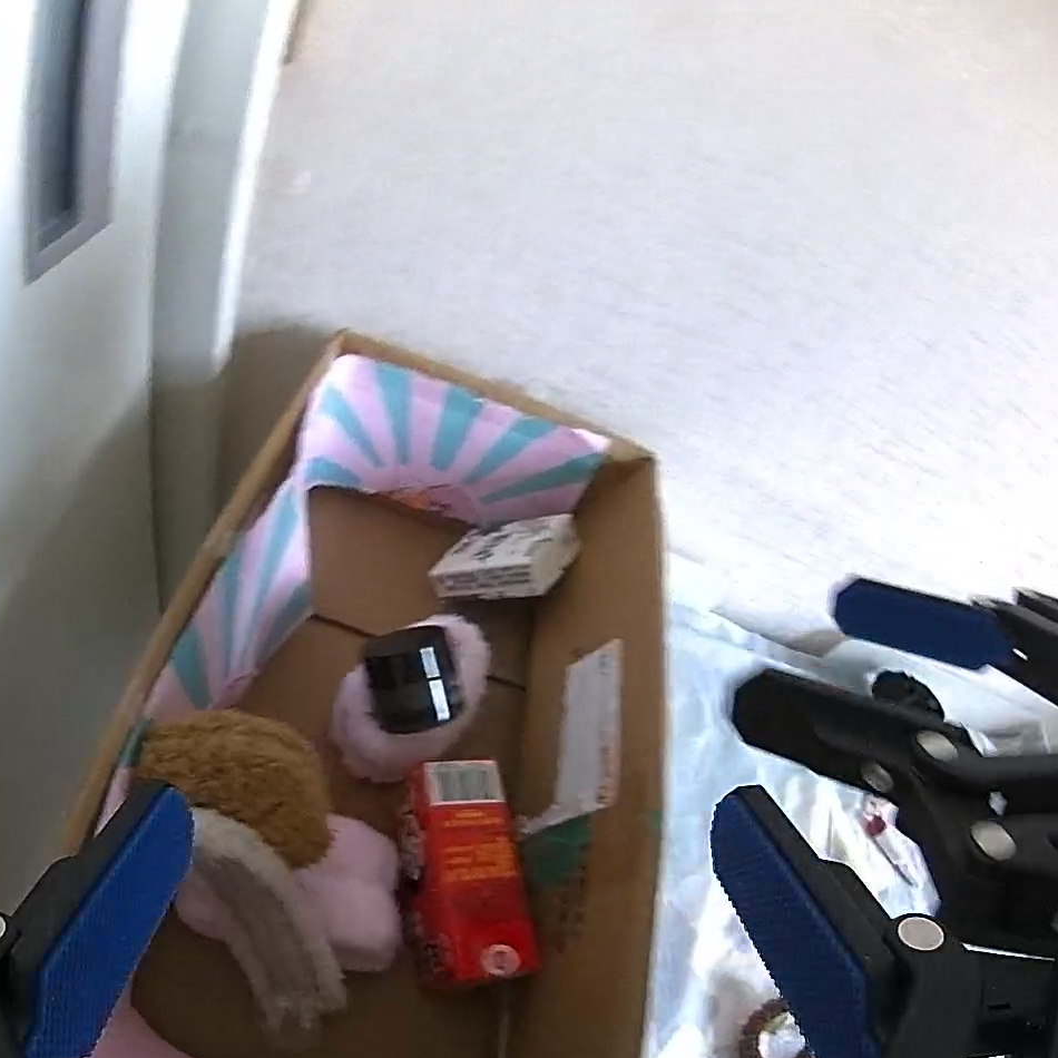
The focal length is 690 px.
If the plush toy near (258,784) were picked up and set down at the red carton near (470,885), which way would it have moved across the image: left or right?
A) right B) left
A
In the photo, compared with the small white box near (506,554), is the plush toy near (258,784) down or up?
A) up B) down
B
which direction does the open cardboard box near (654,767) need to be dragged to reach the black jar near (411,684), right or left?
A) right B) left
B
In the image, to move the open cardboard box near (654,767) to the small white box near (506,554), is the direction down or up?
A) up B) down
A
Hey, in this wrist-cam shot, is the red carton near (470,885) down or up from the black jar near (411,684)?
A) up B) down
B
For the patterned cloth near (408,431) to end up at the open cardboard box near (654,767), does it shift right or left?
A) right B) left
A
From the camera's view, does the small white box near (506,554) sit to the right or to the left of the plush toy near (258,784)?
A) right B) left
A
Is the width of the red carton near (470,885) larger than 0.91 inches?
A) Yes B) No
A
